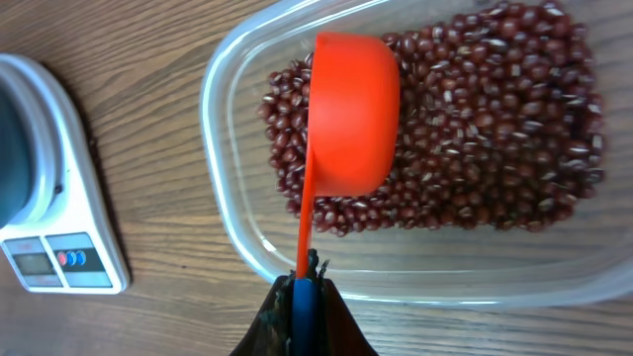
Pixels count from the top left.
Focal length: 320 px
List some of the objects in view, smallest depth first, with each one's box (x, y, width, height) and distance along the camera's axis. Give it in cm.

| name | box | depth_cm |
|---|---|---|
| clear plastic container | [201, 0, 432, 309] | 15.6 |
| white digital kitchen scale | [0, 53, 130, 241] | 28.4 |

